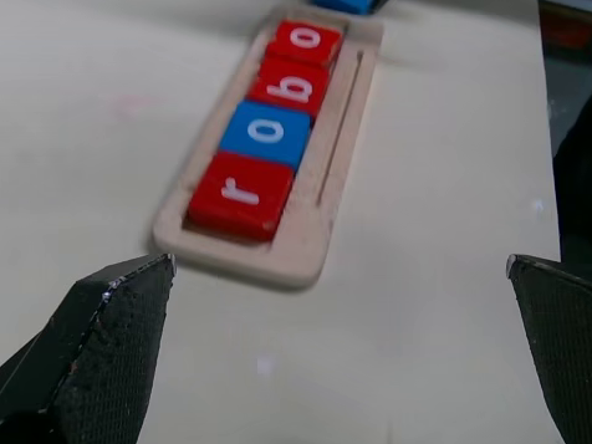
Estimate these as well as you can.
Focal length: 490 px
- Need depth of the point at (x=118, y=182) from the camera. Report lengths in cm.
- I'd estimate 19 cm.
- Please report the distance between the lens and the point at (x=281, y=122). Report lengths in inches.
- The camera is 8 in from the point at (x=281, y=122).
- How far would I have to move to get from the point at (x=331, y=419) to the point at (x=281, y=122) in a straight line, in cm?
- They're about 12 cm apart.
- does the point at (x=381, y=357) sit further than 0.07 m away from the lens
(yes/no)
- yes
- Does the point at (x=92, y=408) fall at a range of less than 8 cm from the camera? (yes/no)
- yes
